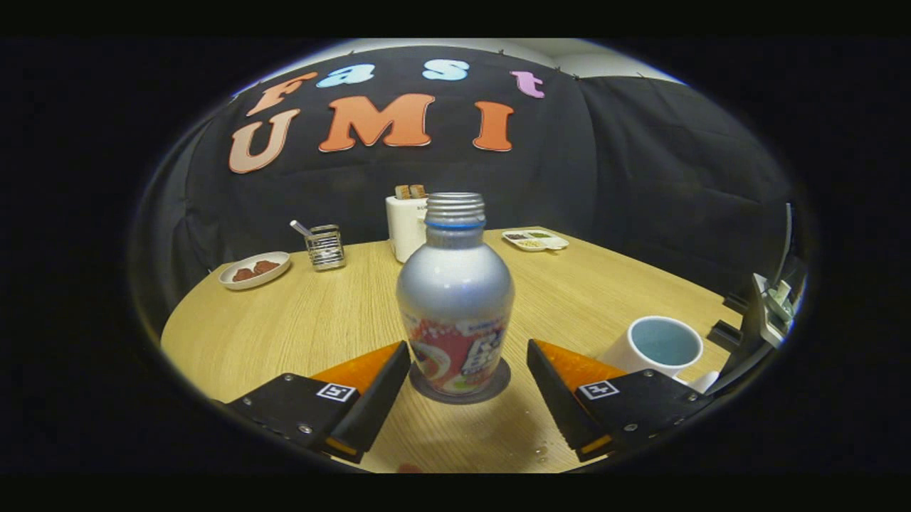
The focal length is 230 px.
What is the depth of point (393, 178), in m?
0.580
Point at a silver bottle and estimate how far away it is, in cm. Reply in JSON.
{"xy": [455, 299], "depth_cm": 10.3}
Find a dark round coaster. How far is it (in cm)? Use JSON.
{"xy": [496, 384], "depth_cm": 16.5}
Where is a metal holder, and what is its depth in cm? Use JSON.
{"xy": [324, 247], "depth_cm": 37.2}
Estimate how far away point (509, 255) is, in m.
0.452
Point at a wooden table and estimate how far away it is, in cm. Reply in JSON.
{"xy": [299, 320], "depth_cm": 23.9}
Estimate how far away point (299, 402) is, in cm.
5.7
